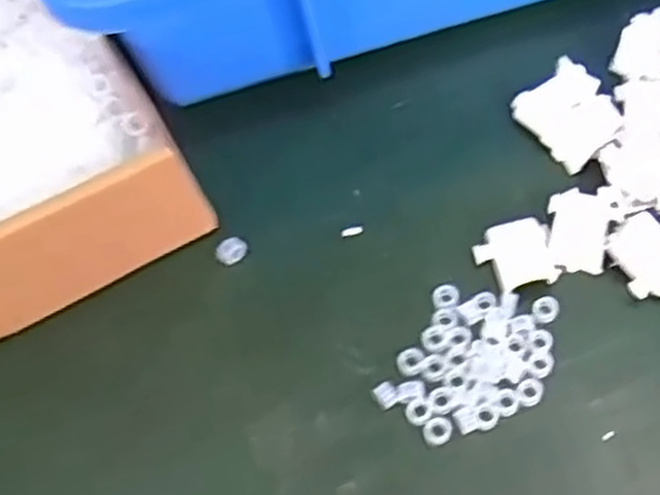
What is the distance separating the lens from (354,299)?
1.059ft

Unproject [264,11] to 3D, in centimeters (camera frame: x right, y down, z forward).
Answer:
(-2.2, -9.1, 33.3)

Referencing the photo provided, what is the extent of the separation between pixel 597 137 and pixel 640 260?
0.064m

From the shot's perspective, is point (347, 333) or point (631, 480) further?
point (347, 333)

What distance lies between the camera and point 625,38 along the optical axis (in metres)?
0.352

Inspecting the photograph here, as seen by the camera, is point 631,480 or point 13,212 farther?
point 13,212

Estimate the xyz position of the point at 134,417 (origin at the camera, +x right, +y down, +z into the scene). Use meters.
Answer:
(-0.066, 0.061, 0.319)

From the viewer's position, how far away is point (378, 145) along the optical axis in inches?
14.14

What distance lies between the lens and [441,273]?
1.056ft

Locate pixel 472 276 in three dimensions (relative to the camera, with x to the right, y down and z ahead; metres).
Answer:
(0.056, 0.011, 0.317)

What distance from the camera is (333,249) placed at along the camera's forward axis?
337 mm

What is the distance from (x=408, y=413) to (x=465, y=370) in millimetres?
26

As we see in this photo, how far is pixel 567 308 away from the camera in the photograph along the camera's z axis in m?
0.302

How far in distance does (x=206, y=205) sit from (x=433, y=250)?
0.093 meters

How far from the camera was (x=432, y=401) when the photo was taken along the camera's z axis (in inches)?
11.54

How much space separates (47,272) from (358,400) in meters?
0.124

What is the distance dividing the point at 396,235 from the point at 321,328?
49 millimetres

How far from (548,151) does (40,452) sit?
0.732ft

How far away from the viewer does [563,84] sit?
1.128 feet

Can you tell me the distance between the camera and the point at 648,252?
301 mm
